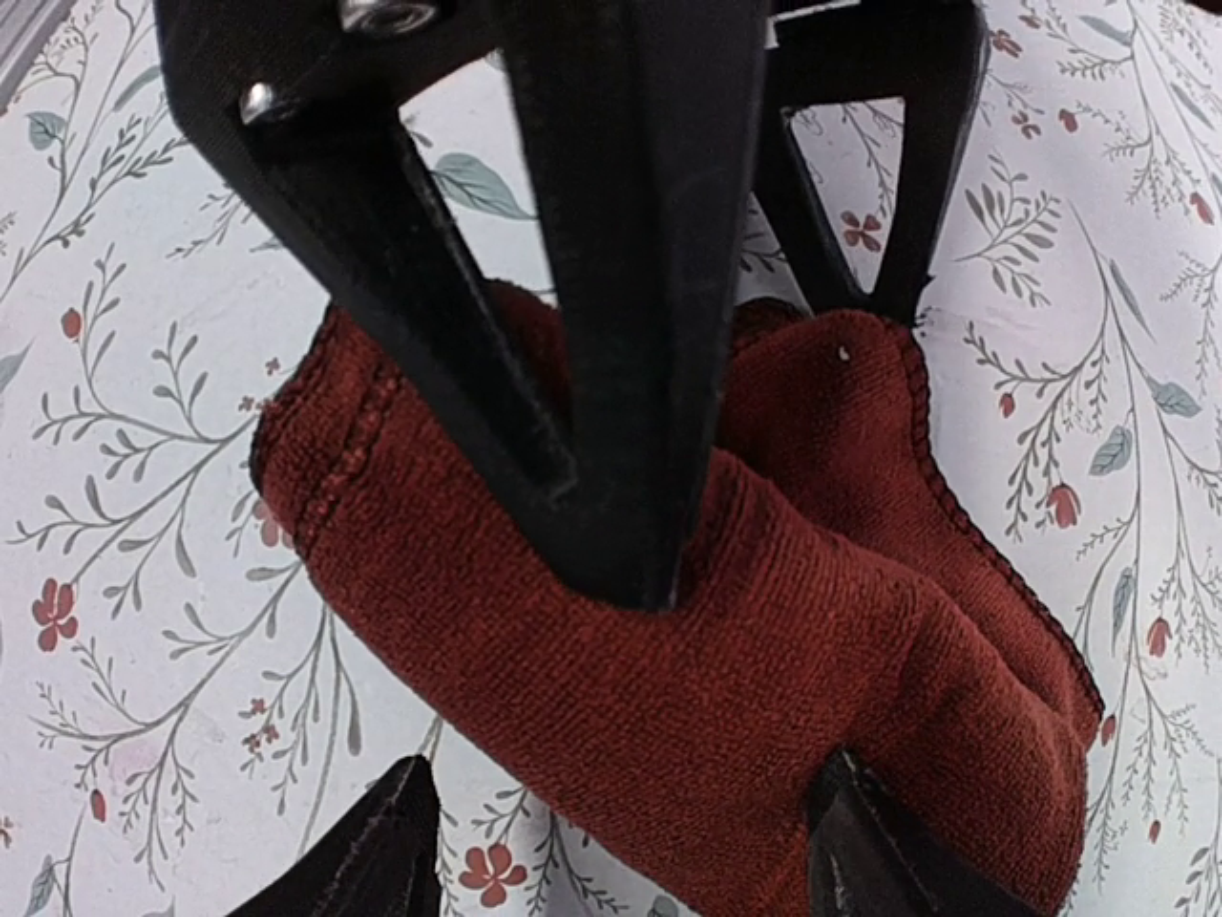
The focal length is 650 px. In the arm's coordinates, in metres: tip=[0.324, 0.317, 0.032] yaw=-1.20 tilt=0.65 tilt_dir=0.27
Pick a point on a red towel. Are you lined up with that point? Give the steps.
Red towel: pixel (680, 730)
Going straight down, the gripper lands at: (622, 787)
Gap right in the image ≈ 0.006 m
Gap up in the image ≈ 0.014 m
Image right, in the arm's axes = (cos(yaw), sin(yaw)) = (cos(-1.20), sin(-1.20)) = (0.362, -0.932)
Image up, in the arm's axes = (-sin(yaw), cos(yaw)) = (0.932, 0.362)
Move = gap right × image right + gap up × image up = 0.006 × (0.362, -0.932) + 0.014 × (0.932, 0.362) = (0.015, -0.001) m
Goal = tip + move = (0.324, 0.317) + (0.015, -0.001) = (0.339, 0.316) m
Length of the move = √(0.015² + (-0.001)²) = 0.015 m
Lined up (within 0.02 m)? 0.015 < 0.02, so yes
